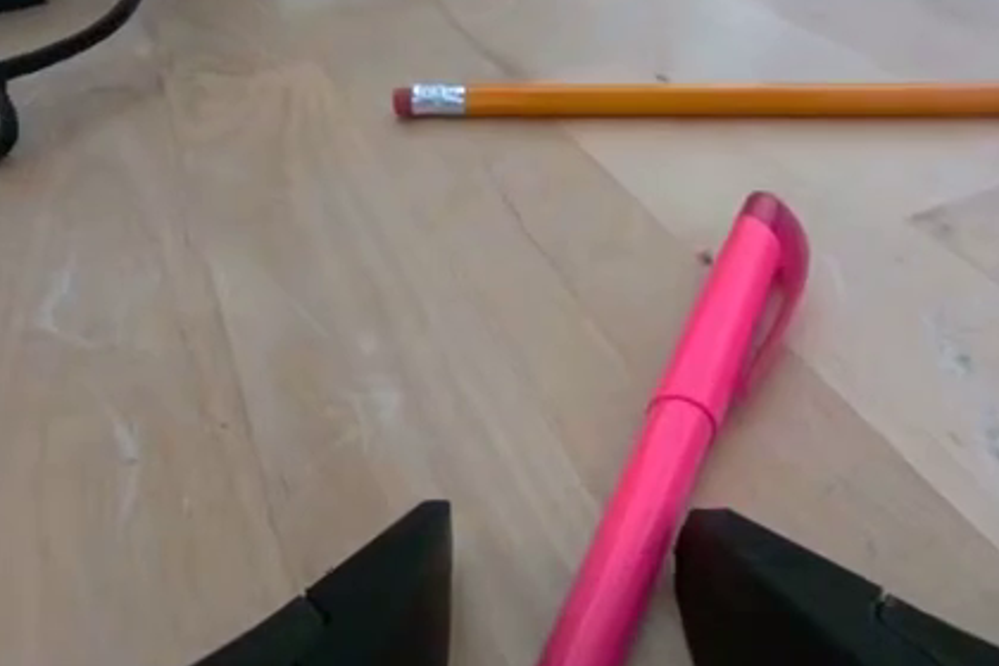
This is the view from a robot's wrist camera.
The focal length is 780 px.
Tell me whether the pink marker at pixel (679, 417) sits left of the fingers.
no
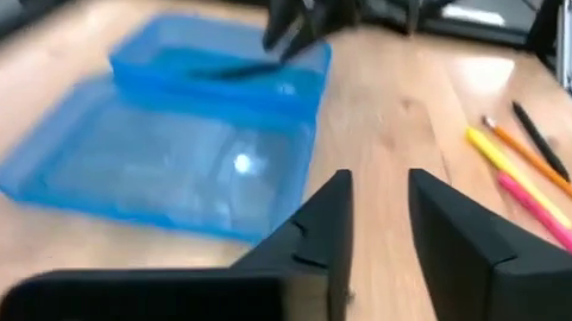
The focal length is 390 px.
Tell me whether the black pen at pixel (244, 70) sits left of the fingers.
yes
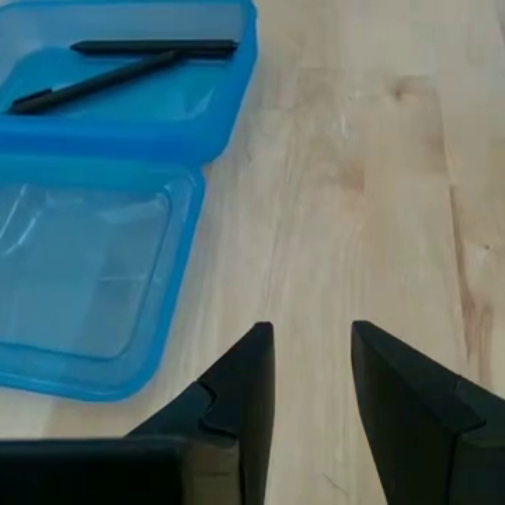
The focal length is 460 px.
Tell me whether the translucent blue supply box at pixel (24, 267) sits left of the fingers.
yes
